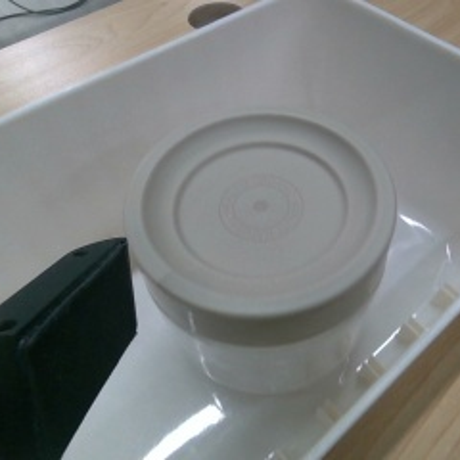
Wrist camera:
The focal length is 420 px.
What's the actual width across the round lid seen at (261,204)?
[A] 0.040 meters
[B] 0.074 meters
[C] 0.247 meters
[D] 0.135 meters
B
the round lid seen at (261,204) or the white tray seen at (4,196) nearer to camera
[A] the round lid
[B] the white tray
A
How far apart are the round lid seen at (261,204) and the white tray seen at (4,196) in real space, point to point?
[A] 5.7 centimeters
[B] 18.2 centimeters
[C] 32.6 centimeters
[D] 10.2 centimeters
D
